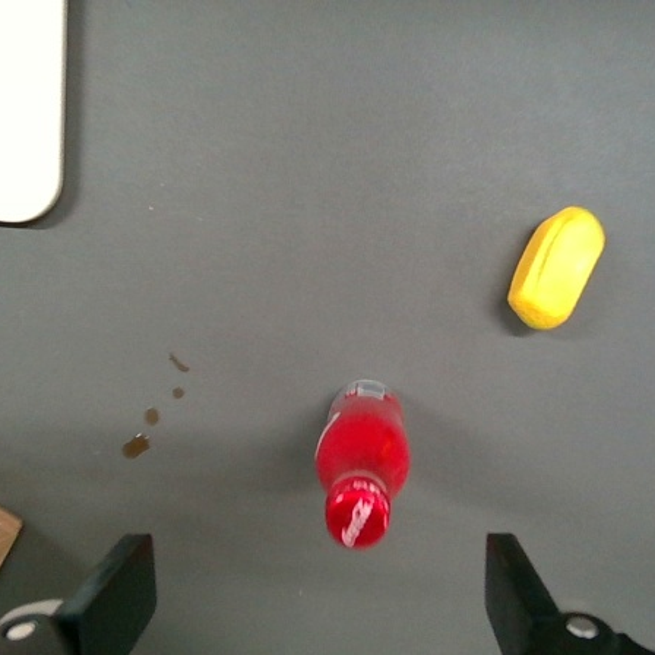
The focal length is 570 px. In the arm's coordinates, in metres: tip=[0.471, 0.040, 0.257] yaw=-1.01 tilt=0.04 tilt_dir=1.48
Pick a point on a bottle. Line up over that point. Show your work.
Bottle: at (363, 452)
Going straight down, the gripper lands at: (344, 410)
Offset right in the picture ≈ 0.012 m
Offset up in the picture ≈ -0.011 m
Picture right, in the arm's axes = (cos(yaw), sin(yaw)) = (cos(-1.01), sin(-1.01)) = (0.532, -0.847)
Picture up, in the arm's axes = (-sin(yaw), cos(yaw)) = (0.847, 0.532)
Move = offset right · picture right + offset up · picture up = 0.012 · (0.532, -0.847) + (-0.011) · (0.847, 0.532) = (-0.003, -0.016) m
Goal = tip + move = (0.471, 0.040) + (-0.003, -0.016) = (0.468, 0.024) m
Length of the move = √((-0.003)² + (-0.016)²) = 0.016 m
Already lined up (within 0.02 m)? 0.016 < 0.02, so yes
